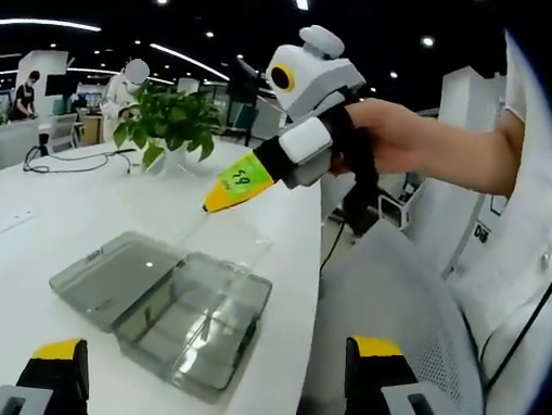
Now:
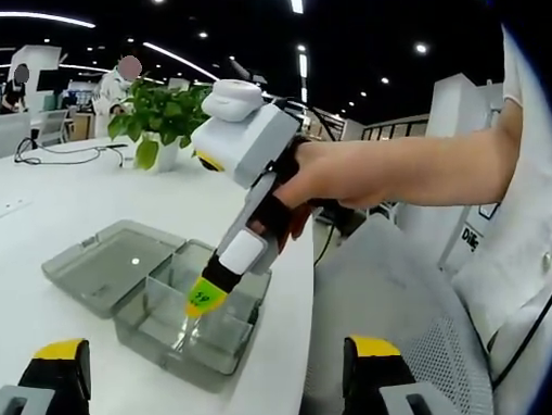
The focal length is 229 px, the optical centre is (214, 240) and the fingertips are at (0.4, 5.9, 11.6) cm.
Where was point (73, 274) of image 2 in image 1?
[78, 288]
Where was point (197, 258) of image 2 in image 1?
[199, 270]
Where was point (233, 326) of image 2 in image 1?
[232, 338]
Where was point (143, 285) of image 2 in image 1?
[145, 298]
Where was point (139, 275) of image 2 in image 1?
[142, 288]
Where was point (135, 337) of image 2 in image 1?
[136, 350]
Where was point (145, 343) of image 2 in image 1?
[146, 357]
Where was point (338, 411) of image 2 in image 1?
out of view
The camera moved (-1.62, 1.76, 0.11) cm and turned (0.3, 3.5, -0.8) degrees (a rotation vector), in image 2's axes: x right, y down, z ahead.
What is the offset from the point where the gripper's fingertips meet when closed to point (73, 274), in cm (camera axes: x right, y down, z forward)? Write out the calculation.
Same point in image 1: (78, 288)
Lens distortion: noticeable, but triangulation still works here
With the camera's turn undone = (78, 288) rotated by (-0.3, -3.5, 0.8) degrees = (57, 289)
Disparity in x = 57 - 73 = -16 px
Pixels from centre = 57 - 214 = -157 px
Depth = (focal length · move right - pixels from centre · move ahead) / disparity = (229 · (-1.62) - (-157) · 0.11) / (-16) = (-370.98 - (-17.27)) / (-16) = -353.71 / (-16) = 22.1 cm
Right of the camera ≈ -16.0 cm
Down from the camera ≈ 3.8 cm
From the fingertips = (right, down, depth) - fingertips = (-16.0, 3.8, 22.1) - (0.4, 5.9, 11.6) = (-16.4, -2.1, 10.5) cm
Between the fingers? no
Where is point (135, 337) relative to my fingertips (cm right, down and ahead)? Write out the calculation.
Same point in image 1: (136, 350)
Lens distortion: too large to triangulate
Depth ≈ 17.1 cm
Right of the camera ≈ -6.6 cm
Down from the camera ≈ 8.0 cm
From the fingertips = (right, down, depth) - fingertips = (-6.6, 8.0, 17.1) - (0.4, 5.9, 11.6) = (-7.0, 2.1, 5.5) cm
Between the fingers? no
